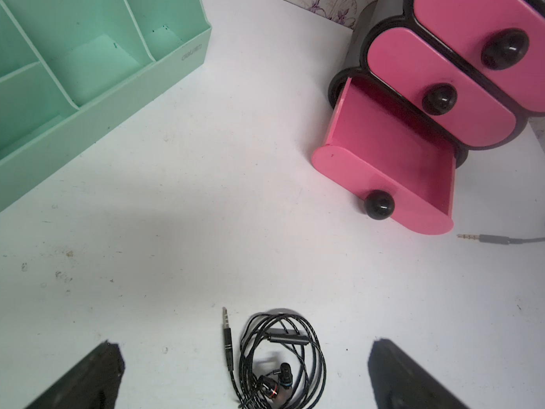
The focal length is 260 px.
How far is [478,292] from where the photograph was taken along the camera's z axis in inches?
14.22

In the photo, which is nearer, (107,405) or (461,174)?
(107,405)

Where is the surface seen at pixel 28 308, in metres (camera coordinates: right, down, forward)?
(-0.164, 0.065, 0.162)

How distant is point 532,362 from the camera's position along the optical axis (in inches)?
13.97

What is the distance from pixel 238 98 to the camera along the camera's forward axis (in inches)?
12.10

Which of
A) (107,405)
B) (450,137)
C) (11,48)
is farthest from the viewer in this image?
(450,137)

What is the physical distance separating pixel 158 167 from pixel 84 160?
59 mm

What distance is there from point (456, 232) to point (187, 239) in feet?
1.195

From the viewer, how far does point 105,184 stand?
21.0 centimetres

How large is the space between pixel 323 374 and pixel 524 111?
1.029 ft

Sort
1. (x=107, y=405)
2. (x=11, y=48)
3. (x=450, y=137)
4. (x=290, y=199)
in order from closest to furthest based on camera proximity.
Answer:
1. (x=107, y=405)
2. (x=11, y=48)
3. (x=290, y=199)
4. (x=450, y=137)

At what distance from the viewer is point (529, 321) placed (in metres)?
0.383

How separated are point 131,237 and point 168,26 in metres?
0.233

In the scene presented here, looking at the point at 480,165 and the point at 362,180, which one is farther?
the point at 480,165

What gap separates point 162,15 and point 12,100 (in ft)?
0.605

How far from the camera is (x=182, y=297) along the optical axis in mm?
207

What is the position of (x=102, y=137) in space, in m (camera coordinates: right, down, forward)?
(-0.152, -0.056, 0.221)

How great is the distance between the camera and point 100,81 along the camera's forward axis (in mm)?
213

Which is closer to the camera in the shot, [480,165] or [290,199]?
[290,199]

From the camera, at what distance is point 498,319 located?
1.172ft

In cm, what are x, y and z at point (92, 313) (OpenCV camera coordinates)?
(-12.9, 7.3, 17.7)

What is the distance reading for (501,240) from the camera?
427mm

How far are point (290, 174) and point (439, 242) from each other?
0.221 metres
